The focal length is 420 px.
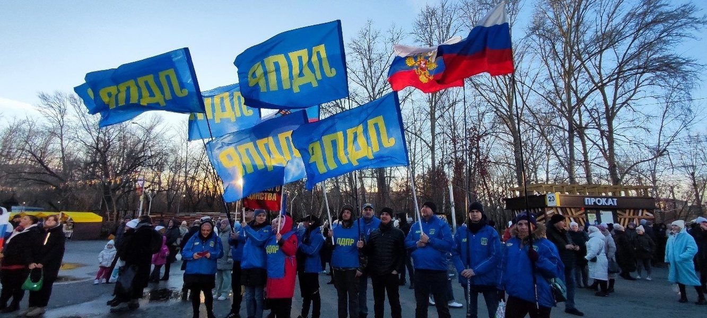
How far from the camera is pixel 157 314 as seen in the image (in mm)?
7094

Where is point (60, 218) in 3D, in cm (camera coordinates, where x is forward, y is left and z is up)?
(755, 531, -107)

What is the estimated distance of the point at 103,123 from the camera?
7.14 metres

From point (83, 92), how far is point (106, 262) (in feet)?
15.6

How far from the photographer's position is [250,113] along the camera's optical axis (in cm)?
902

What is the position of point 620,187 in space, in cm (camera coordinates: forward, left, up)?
(1745, -1118, -121)

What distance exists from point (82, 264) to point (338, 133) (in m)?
13.0

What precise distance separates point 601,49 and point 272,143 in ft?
74.4

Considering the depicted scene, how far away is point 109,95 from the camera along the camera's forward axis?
23.2 feet

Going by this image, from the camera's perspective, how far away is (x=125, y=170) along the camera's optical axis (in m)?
40.3

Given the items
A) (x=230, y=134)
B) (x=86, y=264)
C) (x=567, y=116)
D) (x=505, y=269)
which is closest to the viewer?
(x=505, y=269)

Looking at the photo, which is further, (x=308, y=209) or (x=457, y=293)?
(x=308, y=209)

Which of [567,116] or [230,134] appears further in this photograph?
[567,116]

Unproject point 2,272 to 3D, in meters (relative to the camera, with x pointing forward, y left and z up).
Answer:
(6.84, 5.74, -1.85)

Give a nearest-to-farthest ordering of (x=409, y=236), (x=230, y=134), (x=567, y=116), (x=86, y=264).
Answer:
(x=409, y=236) < (x=230, y=134) < (x=86, y=264) < (x=567, y=116)

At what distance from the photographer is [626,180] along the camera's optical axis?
30422 mm

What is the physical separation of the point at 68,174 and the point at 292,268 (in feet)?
143

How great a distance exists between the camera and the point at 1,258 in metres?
6.95

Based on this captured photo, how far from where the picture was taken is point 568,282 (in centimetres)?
767

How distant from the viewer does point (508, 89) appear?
26078mm

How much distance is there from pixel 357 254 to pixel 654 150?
2228 cm

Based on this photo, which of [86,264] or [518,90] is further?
[518,90]

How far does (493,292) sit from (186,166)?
50726 mm
